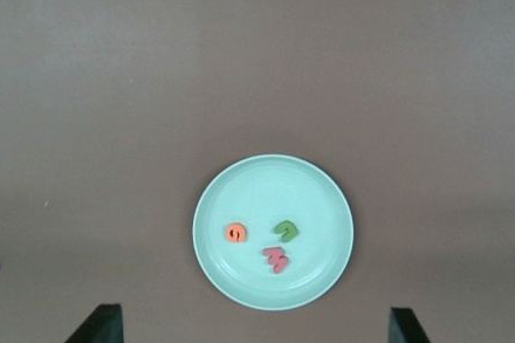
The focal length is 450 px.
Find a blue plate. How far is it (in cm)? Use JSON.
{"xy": [265, 191], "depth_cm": 57.2}
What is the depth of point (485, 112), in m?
0.562
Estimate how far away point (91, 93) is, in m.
0.567
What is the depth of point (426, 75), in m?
0.558
